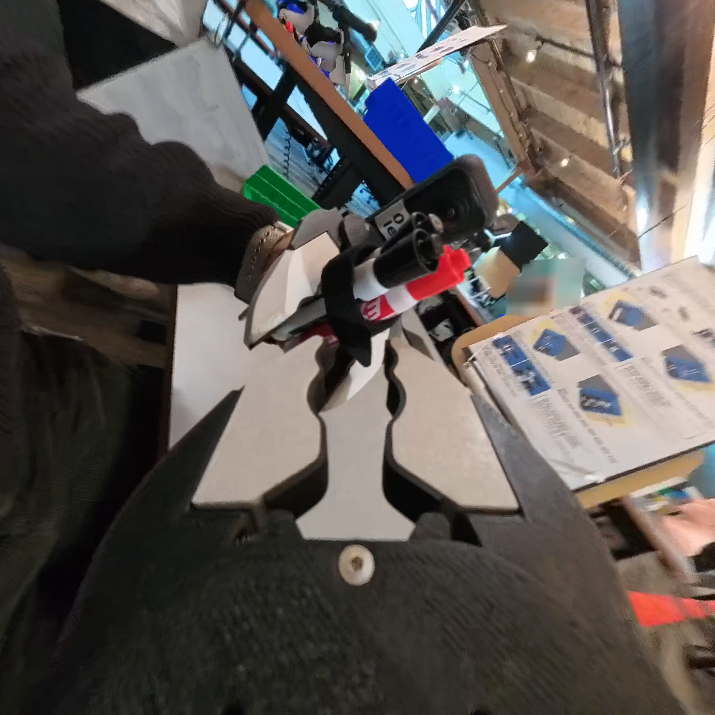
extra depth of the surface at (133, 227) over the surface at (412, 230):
10.8 cm
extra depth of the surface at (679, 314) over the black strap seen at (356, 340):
36.1 cm
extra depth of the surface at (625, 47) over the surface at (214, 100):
144.3 cm
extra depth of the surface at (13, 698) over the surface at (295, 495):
11.8 cm
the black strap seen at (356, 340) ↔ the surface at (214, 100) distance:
76.2 cm
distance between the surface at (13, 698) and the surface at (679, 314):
87.5 cm
